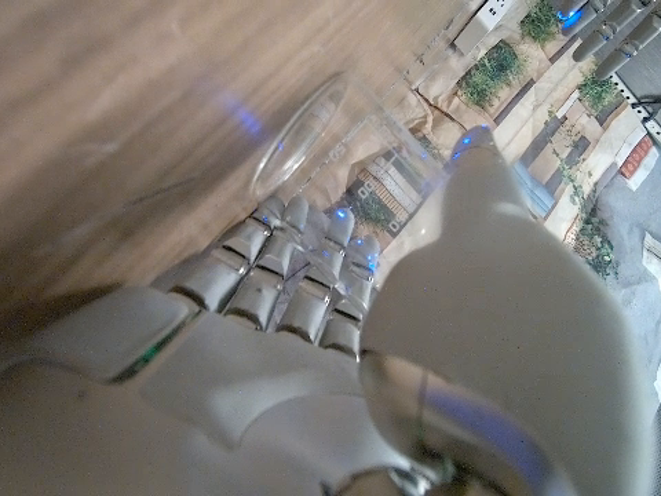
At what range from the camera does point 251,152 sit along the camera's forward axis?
3.95 inches

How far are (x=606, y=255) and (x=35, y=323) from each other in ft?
3.007

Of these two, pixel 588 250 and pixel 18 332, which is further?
pixel 588 250

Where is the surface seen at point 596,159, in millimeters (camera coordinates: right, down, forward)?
(631, -194, 772)

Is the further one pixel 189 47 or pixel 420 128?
pixel 420 128

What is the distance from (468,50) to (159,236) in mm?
833

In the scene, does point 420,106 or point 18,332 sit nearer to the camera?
point 18,332

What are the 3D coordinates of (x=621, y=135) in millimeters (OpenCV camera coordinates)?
(723, -257, 814)

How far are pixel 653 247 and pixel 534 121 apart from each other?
390mm

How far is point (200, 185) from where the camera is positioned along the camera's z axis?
3.30 inches

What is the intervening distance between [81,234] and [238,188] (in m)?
0.065

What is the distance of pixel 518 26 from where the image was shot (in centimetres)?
78.7

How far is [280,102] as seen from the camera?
0.093m

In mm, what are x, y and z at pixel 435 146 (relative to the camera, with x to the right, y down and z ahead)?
(211, -188, 638)

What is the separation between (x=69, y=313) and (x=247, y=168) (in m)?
0.066

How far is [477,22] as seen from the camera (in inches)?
26.63

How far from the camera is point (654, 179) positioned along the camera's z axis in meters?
0.823

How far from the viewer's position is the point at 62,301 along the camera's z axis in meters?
0.061

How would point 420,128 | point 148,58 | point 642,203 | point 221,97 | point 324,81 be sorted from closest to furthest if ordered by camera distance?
point 148,58, point 221,97, point 324,81, point 420,128, point 642,203

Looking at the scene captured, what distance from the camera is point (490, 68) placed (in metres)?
0.737

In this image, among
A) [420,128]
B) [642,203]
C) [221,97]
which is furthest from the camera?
[642,203]

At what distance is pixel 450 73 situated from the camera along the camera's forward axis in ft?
2.300

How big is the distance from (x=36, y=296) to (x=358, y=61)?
0.438 ft
